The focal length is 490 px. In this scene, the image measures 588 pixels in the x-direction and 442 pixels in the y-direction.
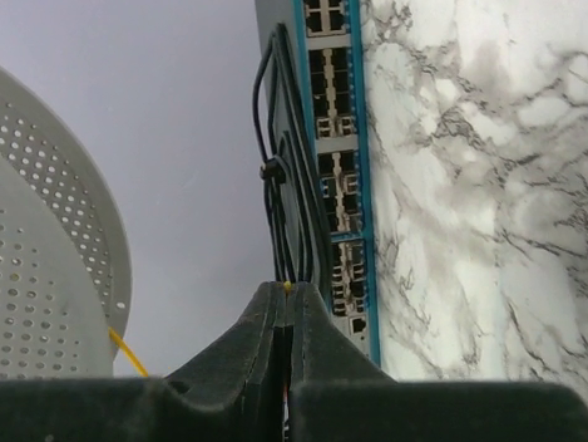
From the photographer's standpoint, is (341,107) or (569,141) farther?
(341,107)

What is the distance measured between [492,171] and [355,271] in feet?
0.641

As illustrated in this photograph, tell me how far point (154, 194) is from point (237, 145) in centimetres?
13.9

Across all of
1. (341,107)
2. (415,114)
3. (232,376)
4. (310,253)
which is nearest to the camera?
(232,376)

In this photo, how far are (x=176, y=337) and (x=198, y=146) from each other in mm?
305

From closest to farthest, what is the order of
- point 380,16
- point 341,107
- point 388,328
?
point 380,16 < point 341,107 < point 388,328

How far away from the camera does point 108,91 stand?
0.671 m

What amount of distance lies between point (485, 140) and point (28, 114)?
16.7 centimetres

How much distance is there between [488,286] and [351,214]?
0.546 ft

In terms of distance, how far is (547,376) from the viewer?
0.523 feet

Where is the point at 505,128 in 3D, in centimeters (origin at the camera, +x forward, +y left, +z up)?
(16.4, -7.2, 3.1)

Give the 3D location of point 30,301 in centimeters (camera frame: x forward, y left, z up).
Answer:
(13.4, 7.1, -2.2)

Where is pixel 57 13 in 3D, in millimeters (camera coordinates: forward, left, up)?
(638, 302, 265)

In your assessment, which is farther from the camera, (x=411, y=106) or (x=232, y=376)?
(x=411, y=106)

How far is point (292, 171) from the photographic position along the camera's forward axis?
39.1 centimetres

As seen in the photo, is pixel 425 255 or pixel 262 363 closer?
pixel 262 363

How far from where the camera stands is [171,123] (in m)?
0.693

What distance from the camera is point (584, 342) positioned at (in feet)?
0.452

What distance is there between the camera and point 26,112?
180mm

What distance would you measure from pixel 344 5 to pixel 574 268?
0.237 meters

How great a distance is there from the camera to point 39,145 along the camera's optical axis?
184 mm

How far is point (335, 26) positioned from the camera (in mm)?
317

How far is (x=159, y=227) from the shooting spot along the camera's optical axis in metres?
0.732
